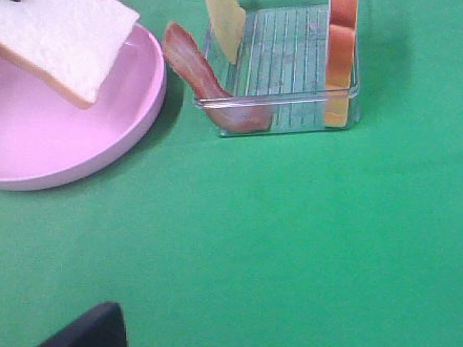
To get the plate at (34, 141) centred in the shot as soon as possible, should the camera turn right or left?
Answer: left
Which side of the photo is the bread slice at (67, 29) not on, left or right?
Answer: right
If the bread slice at (67, 29) gets towed away from the middle of the image, which side goes last, right or left?
Answer: right
